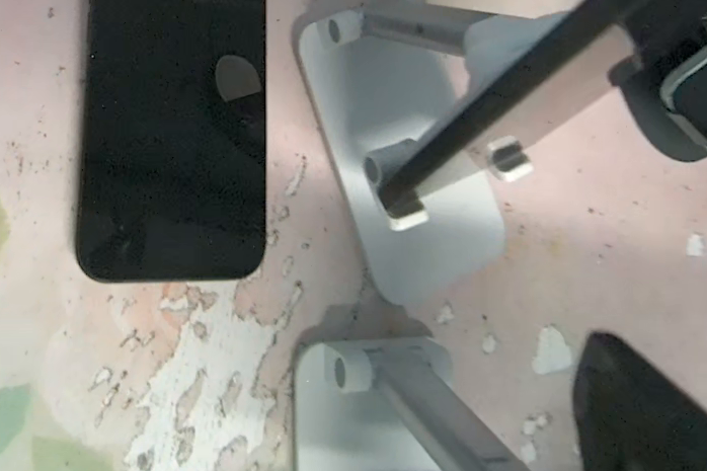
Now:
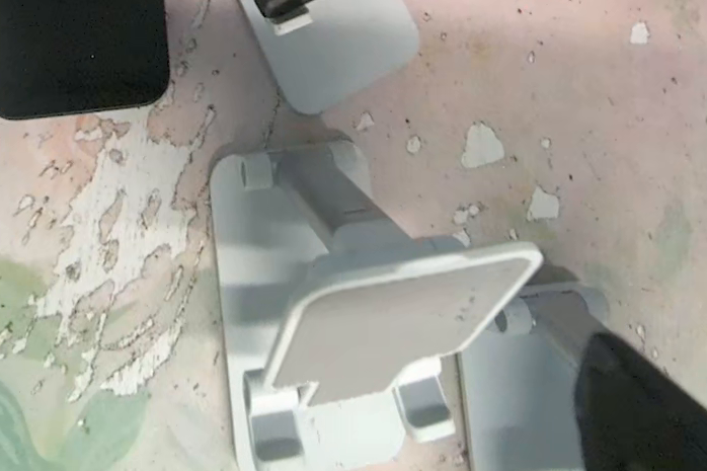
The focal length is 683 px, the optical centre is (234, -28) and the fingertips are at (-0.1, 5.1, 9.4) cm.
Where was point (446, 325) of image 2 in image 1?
out of view
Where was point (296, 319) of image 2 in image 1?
out of view
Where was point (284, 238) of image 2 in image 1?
[373, 443]
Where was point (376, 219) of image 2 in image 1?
out of view
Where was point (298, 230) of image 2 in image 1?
[390, 435]
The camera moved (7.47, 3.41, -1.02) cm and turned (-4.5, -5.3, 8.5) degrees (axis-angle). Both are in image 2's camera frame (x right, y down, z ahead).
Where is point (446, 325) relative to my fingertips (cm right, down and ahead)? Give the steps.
Same point in image 1: out of view, so can't triangulate
Depth ≈ 19.1 cm
Right of the camera ≈ 5.9 cm
Down from the camera ≈ 9.2 cm
Offset = (right, down, depth) - fingertips = (5.9, 9.2, 19.1) - (-0.1, 5.1, 9.4) = (6.0, 4.1, 9.7) cm
Between the fingers? no
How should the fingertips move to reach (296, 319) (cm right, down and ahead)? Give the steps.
Same point in image 1: out of view, so can't triangulate
Depth ≈ 16.5 cm
Right of the camera ≈ 1.5 cm
Down from the camera ≈ 7.8 cm
Offset = (right, down, depth) - fingertips = (1.5, 7.8, 16.5) - (-0.1, 5.1, 9.4) = (1.6, 2.7, 7.1) cm
Between the fingers? no
